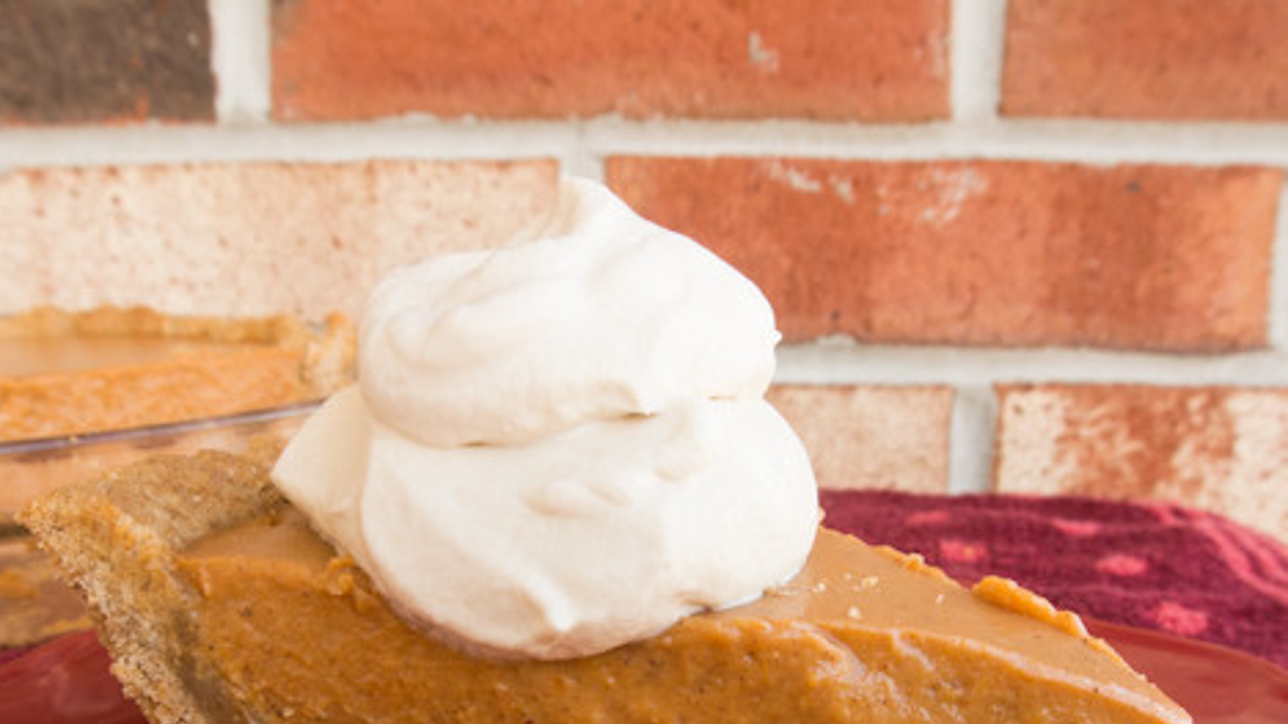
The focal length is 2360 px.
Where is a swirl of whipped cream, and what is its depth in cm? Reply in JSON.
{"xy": [560, 439], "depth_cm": 23.9}
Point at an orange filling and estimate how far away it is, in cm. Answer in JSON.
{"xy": [719, 708], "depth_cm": 24.2}
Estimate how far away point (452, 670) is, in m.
0.245
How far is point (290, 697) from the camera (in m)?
0.251
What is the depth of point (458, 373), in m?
0.240
